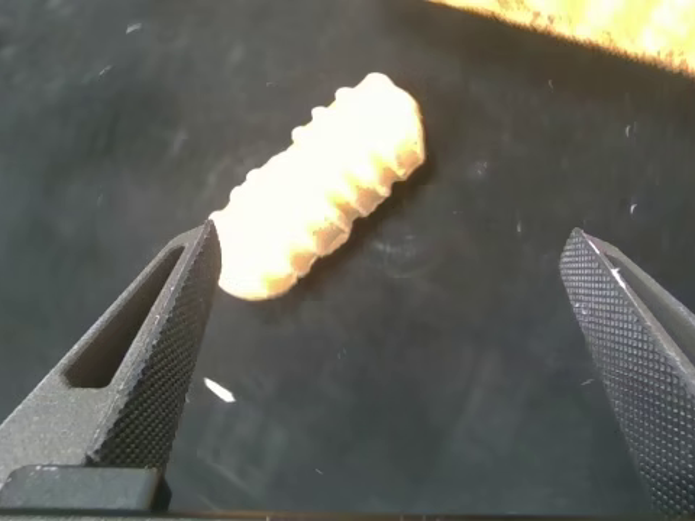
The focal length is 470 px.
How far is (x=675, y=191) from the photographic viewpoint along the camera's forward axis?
226 mm

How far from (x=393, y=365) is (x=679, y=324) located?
182 mm

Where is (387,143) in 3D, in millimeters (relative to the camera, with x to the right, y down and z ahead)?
(21, -60, 245)

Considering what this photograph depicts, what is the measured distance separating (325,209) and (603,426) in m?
0.177

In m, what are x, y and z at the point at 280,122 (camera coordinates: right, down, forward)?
(-0.042, -0.087, 0.297)

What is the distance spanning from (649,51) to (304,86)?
18.6 cm

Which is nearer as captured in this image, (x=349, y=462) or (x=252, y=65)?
(x=349, y=462)

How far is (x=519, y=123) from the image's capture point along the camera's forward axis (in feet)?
0.827

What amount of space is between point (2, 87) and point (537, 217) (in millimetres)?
410

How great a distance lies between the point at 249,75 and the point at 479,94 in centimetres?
14.7

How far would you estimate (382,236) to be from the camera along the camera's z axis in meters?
0.270

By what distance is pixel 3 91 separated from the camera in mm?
373

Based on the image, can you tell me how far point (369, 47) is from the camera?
0.282m

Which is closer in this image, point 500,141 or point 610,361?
point 610,361

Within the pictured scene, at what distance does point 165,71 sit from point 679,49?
0.994 feet

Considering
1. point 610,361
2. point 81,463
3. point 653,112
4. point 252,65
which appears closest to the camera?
point 81,463

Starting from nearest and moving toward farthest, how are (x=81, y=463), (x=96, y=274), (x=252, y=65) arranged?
1. (x=81, y=463)
2. (x=252, y=65)
3. (x=96, y=274)

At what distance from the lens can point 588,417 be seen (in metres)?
0.229

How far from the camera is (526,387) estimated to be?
23.9 centimetres

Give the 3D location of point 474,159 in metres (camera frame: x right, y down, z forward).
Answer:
(0.070, -0.055, 0.258)

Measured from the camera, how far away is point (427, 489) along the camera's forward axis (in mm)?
250

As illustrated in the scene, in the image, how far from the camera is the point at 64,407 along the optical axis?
76 mm

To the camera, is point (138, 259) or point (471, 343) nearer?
point (471, 343)
